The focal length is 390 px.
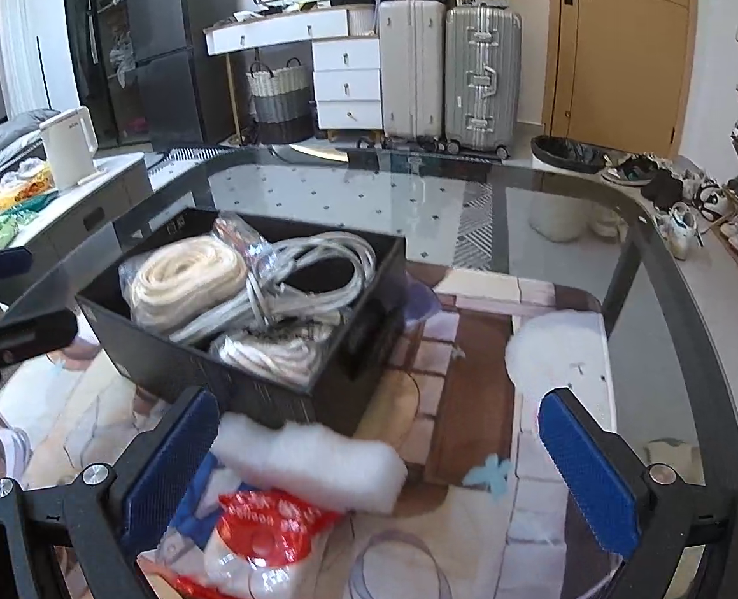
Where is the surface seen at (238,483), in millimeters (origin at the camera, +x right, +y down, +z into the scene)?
(-69, 98, 184)

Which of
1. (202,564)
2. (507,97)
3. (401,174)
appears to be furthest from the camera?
(507,97)

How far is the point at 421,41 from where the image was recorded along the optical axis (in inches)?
57.95

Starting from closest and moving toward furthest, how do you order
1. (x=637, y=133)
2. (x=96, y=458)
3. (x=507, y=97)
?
(x=96, y=458) < (x=507, y=97) < (x=637, y=133)

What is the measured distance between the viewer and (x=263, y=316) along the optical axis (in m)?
0.198

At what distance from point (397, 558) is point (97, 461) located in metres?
0.186

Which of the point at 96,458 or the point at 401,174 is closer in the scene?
the point at 96,458

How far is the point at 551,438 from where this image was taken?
0.321 ft

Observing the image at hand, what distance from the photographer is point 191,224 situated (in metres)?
0.275

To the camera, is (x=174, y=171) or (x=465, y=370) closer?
(x=465, y=370)

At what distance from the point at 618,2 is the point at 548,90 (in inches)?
28.77

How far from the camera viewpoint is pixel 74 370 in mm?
241

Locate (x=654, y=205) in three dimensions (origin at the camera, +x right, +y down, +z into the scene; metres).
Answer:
(1.221, -0.389, 1.311)

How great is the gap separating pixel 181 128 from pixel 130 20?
34.39 inches

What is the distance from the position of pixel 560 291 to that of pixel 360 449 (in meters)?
0.229

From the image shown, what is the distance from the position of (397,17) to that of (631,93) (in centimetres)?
140.9

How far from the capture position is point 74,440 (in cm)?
19.4

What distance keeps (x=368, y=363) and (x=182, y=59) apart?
2.337 metres

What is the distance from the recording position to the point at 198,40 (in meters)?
1.720

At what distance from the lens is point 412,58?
5.048ft

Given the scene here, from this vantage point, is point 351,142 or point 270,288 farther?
point 351,142

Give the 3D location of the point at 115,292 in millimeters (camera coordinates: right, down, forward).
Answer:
(-170, -3, 223)

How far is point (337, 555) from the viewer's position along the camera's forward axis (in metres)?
0.155
